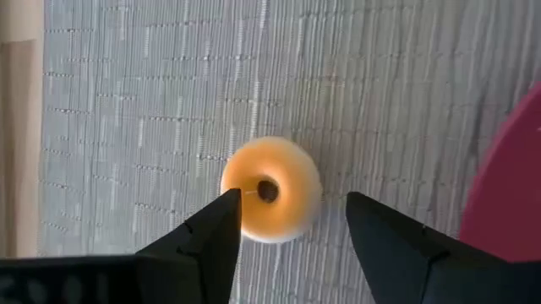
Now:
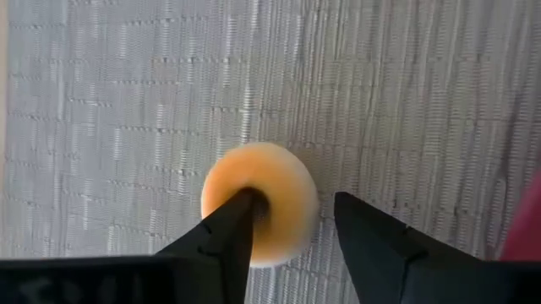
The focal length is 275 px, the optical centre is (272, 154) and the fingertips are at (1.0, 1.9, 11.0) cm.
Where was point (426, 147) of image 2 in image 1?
[410, 130]
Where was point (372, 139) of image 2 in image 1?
[364, 125]
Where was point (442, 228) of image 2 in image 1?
[423, 199]
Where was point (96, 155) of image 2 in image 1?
[122, 143]
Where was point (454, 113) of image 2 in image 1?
[432, 101]
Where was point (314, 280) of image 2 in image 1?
[315, 250]
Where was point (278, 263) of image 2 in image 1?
[283, 239]
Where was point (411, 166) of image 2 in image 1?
[397, 147]
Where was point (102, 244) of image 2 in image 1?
[128, 221]
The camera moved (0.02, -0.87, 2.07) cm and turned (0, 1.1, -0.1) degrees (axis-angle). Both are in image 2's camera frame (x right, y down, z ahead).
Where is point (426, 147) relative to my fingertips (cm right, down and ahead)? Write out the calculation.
In image 1: (410, 130)
Lens distortion: small
Corrected for the turn = (410, 130) rotated by (0, -1.1, 0.1) degrees = (403, 130)
Parallax in x = 403 − 426 = -23 px
Pixels from centre = 403 − 272 = 131 px
Depth = (focal length × move right − pixels from centre × move ahead) ÷ parallax = (275 × 0.02 − 131 × 2.07) ÷ (-23) = (5.5 − 271.17) ÷ (-23) = -265.67 ÷ (-23) = 11.6 cm
Right of the camera = (x − centre x) × depth ÷ focal length = (426 − 272) × 11.6 ÷ 275 = 6.5 cm
Down from the camera = (y − centre y) × depth ÷ focal length = (147 − 154) × 11.6 ÷ 275 = -0.3 cm
From the fingertips = (right, down, depth) − fingertips = (6.5, -0.3, 11.6) − (1.0, 1.9, 11.0) = (5.5, -2.2, 0.6) cm
Between the fingers? no
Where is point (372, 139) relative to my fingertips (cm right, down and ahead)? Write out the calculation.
In image 1: (364, 125)
Lens distortion: small
Corrected for the turn = (364, 125) rotated by (0, -1.1, 0.1) degrees = (358, 125)
Parallax in x = 358 − 372 = -14 px
Pixels from centre = 358 − 272 = 86 px
Depth = (focal length × move right − pixels from centre × move ahead) ÷ parallax = (275 × 0.02 − 86 × 2.07) ÷ (-14) = (5.5 − 178.02) ÷ (-14) = -172.52 ÷ (-14) = 12.3 cm
Right of the camera = (x − centre x) × depth ÷ focal length = (372 − 272) × 12.3 ÷ 275 = 4.5 cm
Down from the camera = (y − centre y) × depth ÷ focal length = (139 − 154) × 12.3 ÷ 275 = -0.7 cm
From the fingertips = (right, down, depth) − fingertips = (4.5, -0.7, 12.3) − (1.0, 1.9, 11.0) = (3.5, -2.6, 1.3) cm
Between the fingers? no
